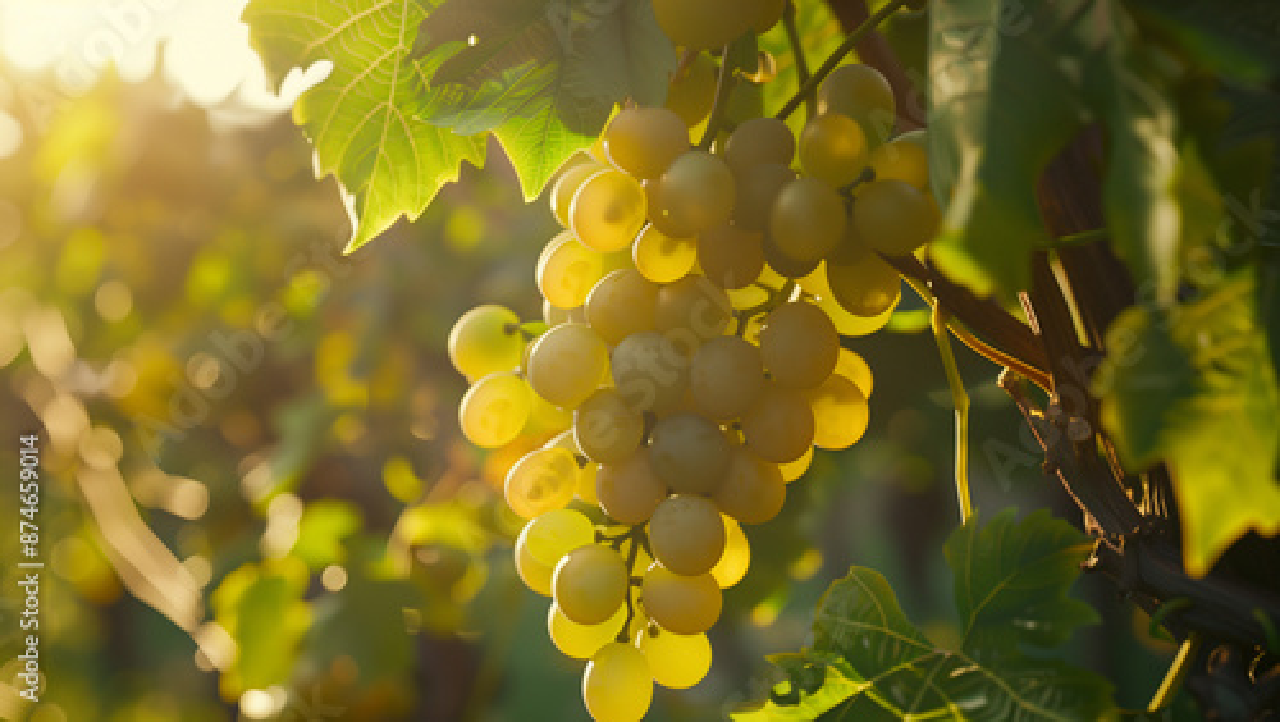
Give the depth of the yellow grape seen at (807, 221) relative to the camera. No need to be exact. 30 centimeters
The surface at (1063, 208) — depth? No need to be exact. 29 centimeters
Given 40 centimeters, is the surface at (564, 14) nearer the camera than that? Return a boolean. true
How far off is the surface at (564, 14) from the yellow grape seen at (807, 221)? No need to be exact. 8 centimeters
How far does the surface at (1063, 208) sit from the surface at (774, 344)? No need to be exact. 7 centimeters
